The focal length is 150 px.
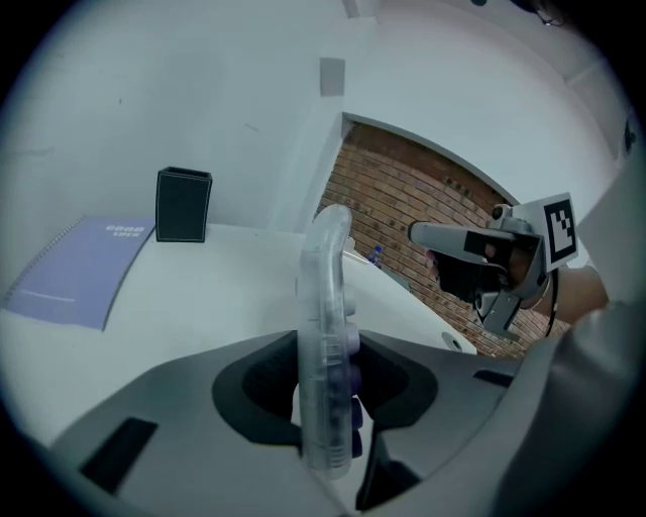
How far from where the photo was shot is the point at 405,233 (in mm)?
1024

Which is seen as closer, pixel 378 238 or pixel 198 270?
pixel 198 270

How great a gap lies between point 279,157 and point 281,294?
828 millimetres

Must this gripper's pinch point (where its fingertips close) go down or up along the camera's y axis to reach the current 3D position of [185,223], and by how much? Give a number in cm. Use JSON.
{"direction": "up", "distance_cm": 11.4}

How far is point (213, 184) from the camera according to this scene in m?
0.508

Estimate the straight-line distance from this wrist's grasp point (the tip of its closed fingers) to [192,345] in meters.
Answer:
0.153

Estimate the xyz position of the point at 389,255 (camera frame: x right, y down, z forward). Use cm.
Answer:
(49.5, -1.1, 110.7)

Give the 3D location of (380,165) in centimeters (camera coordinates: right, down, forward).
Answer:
(39.3, -64.9, 94.0)

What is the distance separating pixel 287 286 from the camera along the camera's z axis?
273 mm

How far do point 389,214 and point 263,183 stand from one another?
0.846 m

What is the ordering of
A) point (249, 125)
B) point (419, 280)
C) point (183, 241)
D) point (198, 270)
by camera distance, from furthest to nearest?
point (419, 280)
point (249, 125)
point (183, 241)
point (198, 270)

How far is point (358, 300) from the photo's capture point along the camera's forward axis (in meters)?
0.328

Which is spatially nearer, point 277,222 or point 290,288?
point 290,288

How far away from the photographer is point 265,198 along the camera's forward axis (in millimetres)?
845

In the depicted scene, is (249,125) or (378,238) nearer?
(249,125)

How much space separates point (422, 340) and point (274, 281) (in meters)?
0.348

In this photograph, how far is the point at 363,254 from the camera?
46.00 inches

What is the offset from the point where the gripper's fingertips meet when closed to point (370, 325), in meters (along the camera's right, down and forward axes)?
(0.081, 0.077, 0.159)

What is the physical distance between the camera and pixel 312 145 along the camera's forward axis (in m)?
0.824

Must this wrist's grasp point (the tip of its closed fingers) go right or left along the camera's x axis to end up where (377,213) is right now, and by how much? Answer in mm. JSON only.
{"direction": "right", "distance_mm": 376}

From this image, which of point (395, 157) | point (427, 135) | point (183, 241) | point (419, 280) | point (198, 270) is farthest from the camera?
point (419, 280)

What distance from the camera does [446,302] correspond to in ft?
3.443

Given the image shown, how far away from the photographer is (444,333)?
34.7 cm

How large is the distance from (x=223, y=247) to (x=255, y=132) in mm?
611

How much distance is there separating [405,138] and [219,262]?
4.152ft

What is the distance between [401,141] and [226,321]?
4.251ft

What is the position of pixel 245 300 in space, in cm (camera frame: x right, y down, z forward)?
(-11.4, 6.3, 20.4)
